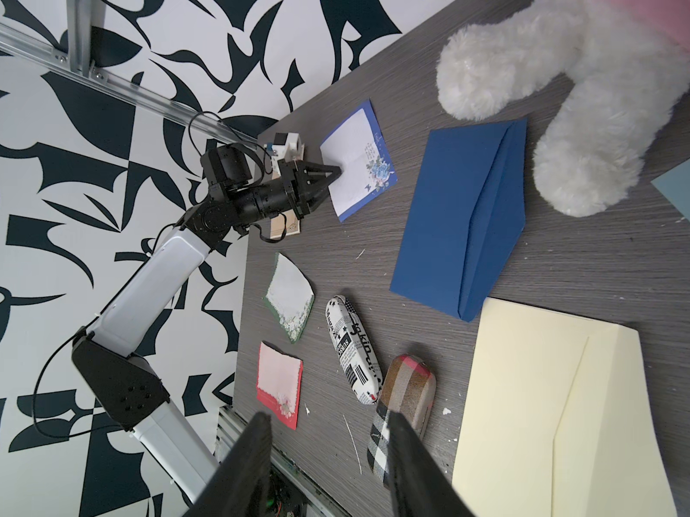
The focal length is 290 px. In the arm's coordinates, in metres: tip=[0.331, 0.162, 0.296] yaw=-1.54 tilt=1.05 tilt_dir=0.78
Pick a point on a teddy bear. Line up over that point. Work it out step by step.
Teddy bear: pixel (631, 49)
Where the gripper would land: (335, 426)
Offset right in the image: about 0.087 m
Offset up in the image: about 0.213 m
Image right, in the arm's axes = (cos(yaw), sin(yaw)) = (cos(-1.54), sin(-1.54)) = (0.031, -1.000)
Image up, in the arm's axes = (-sin(yaw), cos(yaw)) = (1.000, 0.031)
Move = offset right * image right + offset up * image up = 0.087 * (0.031, -1.000) + 0.213 * (1.000, 0.031) = (0.216, -0.080) m
Goal = tip + move = (0.331, 0.162) + (0.216, -0.080) = (0.547, 0.082) m
Distance to move = sqrt(0.216^2 + (-0.080)^2) = 0.230 m
Lined up to begin with (within 0.02 m)? 0.230 >= 0.02, so no
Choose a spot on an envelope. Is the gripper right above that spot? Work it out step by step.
Envelope: pixel (557, 453)
Where the gripper would land: (335, 426)
Offset right in the image: about -0.013 m (as if seen from straight overhead; perspective puts the point's pixel right of the landing spot)
Offset up in the image: about -0.072 m
Image right, in the arm's axes = (cos(yaw), sin(yaw)) = (cos(-1.54), sin(-1.54)) = (0.031, -1.000)
Image up, in the arm's axes = (-sin(yaw), cos(yaw)) = (1.000, 0.031)
Move = offset right * image right + offset up * image up = -0.013 * (0.031, -1.000) + (-0.072) * (1.000, 0.031) = (-0.072, 0.011) m
Goal = tip + move = (0.331, 0.162) + (-0.072, 0.011) = (0.259, 0.173) m
Distance to move = sqrt((-0.072)^2 + 0.011^2) = 0.073 m
Lined up (within 0.02 m)? 0.073 >= 0.02, so no
